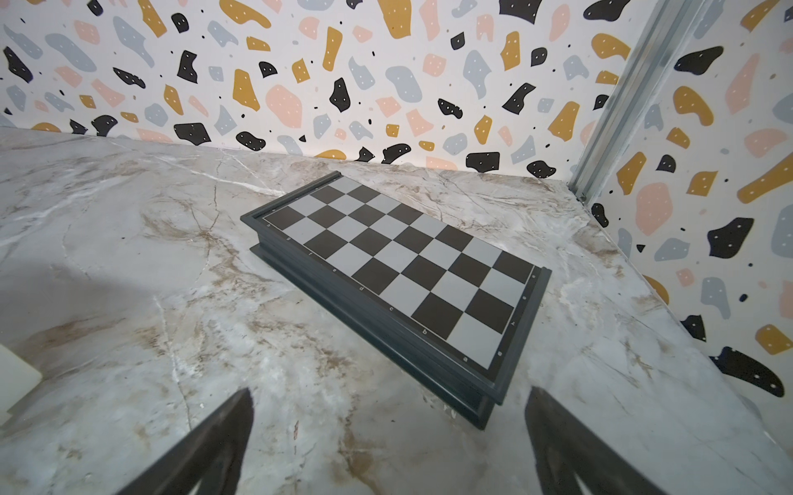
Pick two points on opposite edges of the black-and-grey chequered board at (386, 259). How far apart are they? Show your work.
True span ≈ 22.5 cm
Edges: (282, 207), (514, 323)
Span in the image = √((514 - 282)² + (323 - 207)²) = 259 px
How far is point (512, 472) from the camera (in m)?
0.160
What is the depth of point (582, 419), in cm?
18.4
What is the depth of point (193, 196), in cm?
34.1
